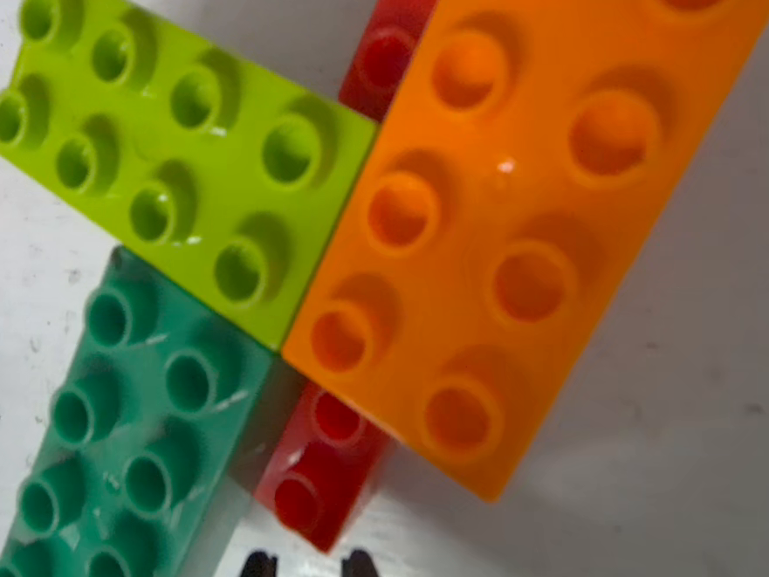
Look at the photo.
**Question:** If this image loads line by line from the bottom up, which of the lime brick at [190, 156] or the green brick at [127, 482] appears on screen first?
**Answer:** The green brick.

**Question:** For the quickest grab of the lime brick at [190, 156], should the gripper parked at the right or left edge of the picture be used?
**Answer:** Left.

